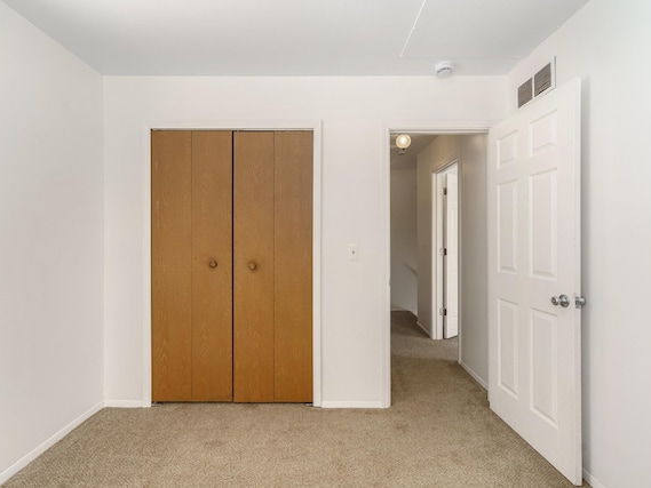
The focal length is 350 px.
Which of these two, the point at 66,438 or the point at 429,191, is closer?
the point at 66,438

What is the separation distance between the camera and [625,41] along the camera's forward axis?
1506 mm

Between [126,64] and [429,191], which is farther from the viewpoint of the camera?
[429,191]

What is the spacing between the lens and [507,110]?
2.44m

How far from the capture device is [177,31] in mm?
1896

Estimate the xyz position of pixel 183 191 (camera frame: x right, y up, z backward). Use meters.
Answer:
(-1.00, 0.37, -2.42)

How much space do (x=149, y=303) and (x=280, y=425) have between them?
1.23m

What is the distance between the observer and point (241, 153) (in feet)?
7.95

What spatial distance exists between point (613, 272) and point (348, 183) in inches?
60.1

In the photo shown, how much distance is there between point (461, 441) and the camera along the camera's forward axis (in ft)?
6.69

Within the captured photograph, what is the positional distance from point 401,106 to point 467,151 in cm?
105

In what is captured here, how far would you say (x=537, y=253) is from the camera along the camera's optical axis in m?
1.91

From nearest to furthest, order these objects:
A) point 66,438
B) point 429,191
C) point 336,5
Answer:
point 336,5
point 66,438
point 429,191

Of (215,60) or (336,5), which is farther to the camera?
(215,60)

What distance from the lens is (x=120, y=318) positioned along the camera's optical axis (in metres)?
2.44

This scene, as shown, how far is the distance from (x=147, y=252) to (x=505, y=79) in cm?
279

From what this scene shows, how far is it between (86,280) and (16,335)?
1.83 ft

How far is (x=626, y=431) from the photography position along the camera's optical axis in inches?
59.8

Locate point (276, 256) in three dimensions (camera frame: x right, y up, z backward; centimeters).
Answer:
(-35, -9, -244)

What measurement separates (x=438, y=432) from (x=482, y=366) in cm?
96

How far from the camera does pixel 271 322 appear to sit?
2.44 meters

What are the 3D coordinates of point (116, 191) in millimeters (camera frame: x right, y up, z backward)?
(-1484, 373, -2417)

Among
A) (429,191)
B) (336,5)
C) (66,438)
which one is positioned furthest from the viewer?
(429,191)
